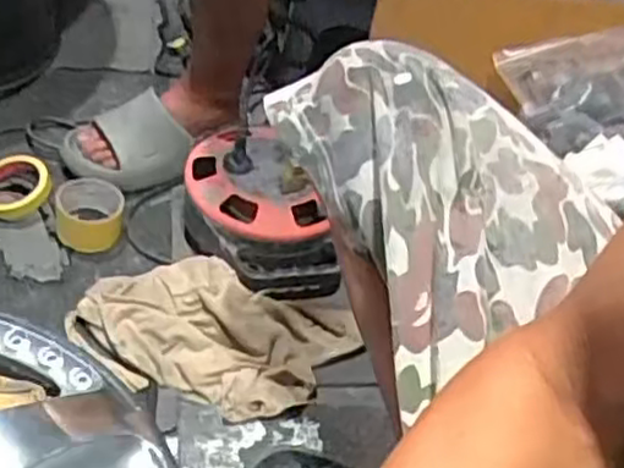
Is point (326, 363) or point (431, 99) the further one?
point (326, 363)

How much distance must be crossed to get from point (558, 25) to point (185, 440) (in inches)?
27.07

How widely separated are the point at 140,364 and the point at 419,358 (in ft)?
1.502

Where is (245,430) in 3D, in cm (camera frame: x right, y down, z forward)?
(-6.7, 19.8, 81.8)

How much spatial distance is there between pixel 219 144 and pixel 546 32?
1.415 ft

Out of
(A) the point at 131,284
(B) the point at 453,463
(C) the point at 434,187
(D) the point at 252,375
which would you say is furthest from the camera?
(A) the point at 131,284

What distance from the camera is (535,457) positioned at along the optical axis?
14.21 inches

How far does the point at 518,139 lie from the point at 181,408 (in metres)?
0.466

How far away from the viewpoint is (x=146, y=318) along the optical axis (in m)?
0.880

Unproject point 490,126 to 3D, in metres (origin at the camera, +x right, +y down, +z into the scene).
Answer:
(0.111, -0.068, 0.537)

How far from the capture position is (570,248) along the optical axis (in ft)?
1.652

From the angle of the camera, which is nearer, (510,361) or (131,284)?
(510,361)

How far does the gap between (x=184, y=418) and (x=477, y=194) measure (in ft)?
1.500

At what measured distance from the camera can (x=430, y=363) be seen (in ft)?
1.548

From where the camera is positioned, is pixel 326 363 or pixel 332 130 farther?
pixel 326 363

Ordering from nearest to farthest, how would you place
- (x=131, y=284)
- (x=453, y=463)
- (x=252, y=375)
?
(x=453, y=463)
(x=252, y=375)
(x=131, y=284)

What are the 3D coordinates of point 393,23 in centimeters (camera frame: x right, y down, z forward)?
(9.0, -23.6, 94.6)

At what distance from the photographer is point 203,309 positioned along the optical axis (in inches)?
35.04

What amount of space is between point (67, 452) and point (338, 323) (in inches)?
18.15

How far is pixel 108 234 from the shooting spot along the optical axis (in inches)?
38.67

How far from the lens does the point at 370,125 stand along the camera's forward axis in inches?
21.22

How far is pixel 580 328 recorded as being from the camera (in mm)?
362

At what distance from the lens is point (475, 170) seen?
508 millimetres
